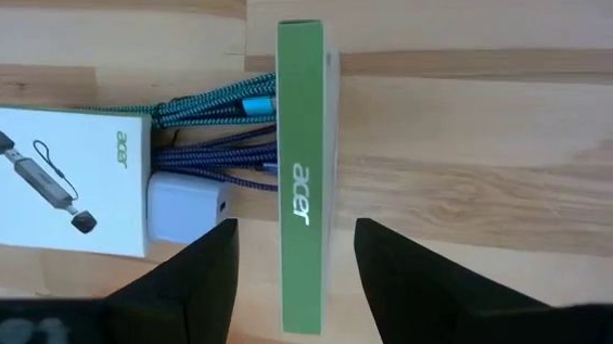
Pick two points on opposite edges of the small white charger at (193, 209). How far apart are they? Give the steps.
True size ≈ 4.9 cm
Endpoints: (148, 205), (229, 213)
Size in pixels = √((229 - 148)² + (213 - 205)²) = 81 px
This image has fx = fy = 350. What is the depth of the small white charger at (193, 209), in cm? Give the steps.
Distance from the camera = focal length × true size / size in pixels = 350 × 4.9 / 81 = 21.2 cm
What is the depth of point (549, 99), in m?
0.183
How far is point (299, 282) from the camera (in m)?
0.137
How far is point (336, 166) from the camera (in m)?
0.216
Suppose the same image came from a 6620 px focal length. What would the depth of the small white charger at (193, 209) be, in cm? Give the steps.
Distance from the camera = focal length × true size / size in pixels = 6620 × 4.9 / 81 = 400.5 cm
